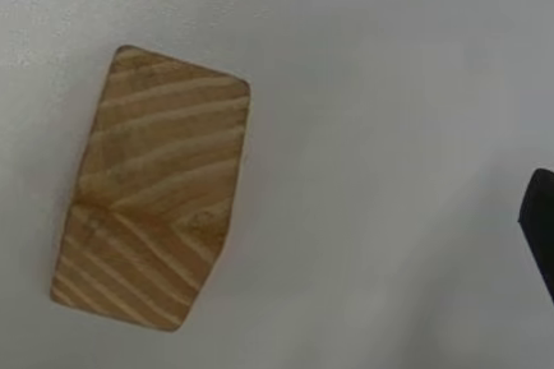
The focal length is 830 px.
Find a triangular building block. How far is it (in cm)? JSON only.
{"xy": [152, 187], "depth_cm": 12.9}
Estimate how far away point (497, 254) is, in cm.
15.3
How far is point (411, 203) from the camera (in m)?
0.151
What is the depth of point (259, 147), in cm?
14.8
